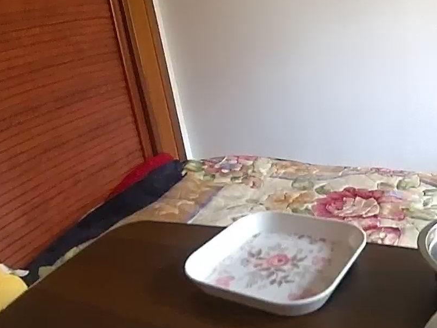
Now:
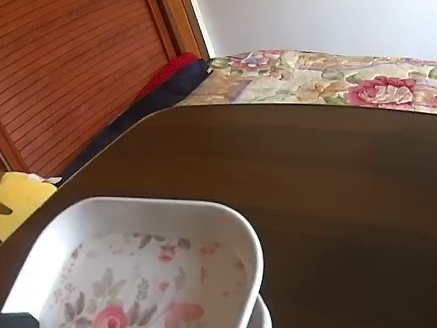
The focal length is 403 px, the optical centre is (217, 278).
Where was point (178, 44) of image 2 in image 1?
[156, 142]
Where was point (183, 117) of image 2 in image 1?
[149, 232]
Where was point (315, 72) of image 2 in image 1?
[285, 181]
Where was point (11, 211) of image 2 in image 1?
out of view
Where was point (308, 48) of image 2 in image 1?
[282, 154]
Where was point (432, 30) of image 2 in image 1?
[404, 137]
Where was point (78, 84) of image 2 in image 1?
[54, 174]
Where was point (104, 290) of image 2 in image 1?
out of view
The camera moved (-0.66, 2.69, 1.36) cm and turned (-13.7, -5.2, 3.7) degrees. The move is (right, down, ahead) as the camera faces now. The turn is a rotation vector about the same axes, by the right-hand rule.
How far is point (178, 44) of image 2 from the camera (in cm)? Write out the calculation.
Same point in image 1: (156, 142)
Lens distortion: too large to triangulate
Estimated depth: about 116.9 cm
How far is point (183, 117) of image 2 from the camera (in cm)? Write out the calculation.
Same point in image 1: (149, 232)
Lens distortion: too large to triangulate
Estimated depth: about 47.0 cm
